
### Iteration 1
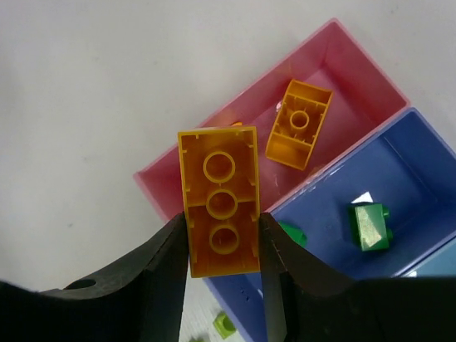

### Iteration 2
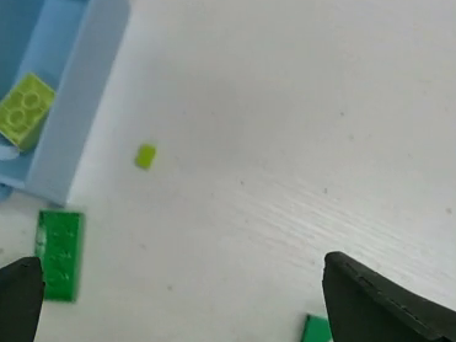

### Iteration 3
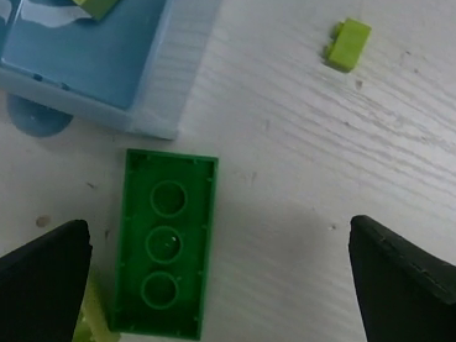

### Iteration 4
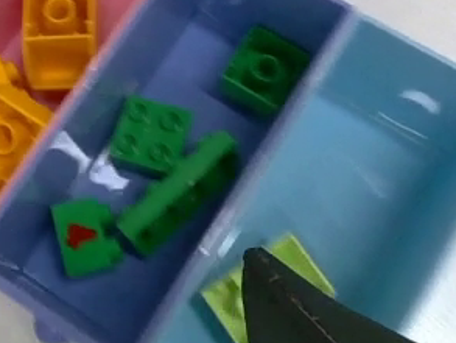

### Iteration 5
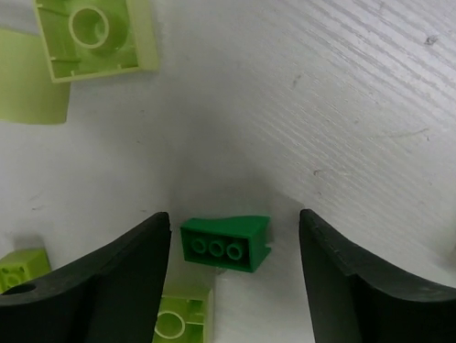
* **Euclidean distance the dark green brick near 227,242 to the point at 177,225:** 3 centimeters.
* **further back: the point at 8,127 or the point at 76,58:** The point at 8,127.
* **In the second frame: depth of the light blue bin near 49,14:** 38 centimeters.
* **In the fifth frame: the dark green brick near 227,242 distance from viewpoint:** 14 centimeters.
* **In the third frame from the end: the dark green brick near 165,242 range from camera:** 17 centimeters.
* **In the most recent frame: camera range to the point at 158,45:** 14 centimeters.
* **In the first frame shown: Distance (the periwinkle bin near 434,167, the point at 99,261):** 28 centimeters.
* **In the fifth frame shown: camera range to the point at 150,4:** 13 centimeters.
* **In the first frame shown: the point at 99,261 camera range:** 30 centimeters.
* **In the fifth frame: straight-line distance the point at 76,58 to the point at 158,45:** 3 centimeters.
